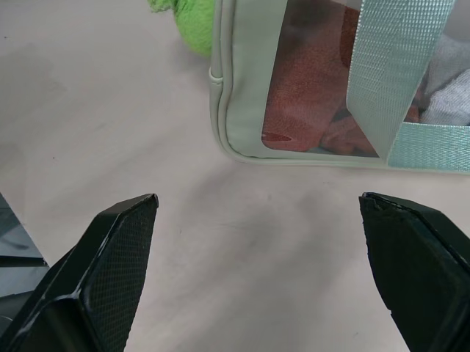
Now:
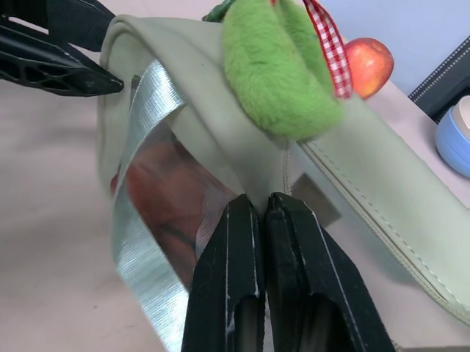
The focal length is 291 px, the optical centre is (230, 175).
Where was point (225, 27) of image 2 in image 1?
out of view
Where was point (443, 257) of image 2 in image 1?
out of view
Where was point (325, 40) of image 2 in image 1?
out of view
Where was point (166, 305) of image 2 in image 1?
out of view
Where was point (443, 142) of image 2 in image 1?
out of view
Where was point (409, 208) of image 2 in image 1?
out of view
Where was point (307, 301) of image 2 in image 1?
on the gripper
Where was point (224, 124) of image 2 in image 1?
out of view
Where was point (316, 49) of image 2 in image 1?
out of view
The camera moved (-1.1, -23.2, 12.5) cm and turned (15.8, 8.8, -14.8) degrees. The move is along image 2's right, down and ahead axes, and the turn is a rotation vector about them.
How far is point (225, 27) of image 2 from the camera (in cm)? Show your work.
Match in image 1: out of view, so can't triangulate
Estimated depth: about 10.4 cm
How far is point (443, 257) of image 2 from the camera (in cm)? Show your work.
Match in image 1: out of view, so can't triangulate
Estimated depth: about 11.2 cm
